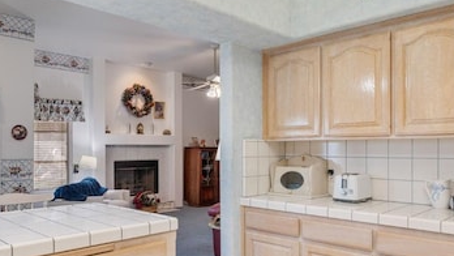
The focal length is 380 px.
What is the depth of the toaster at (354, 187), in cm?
241.4
